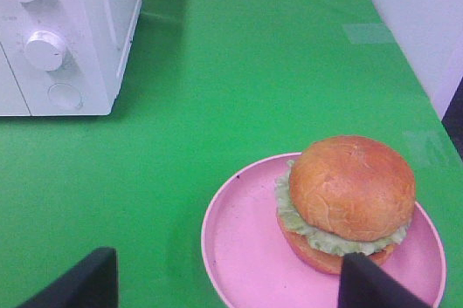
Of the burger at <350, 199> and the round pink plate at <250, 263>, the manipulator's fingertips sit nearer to the burger.
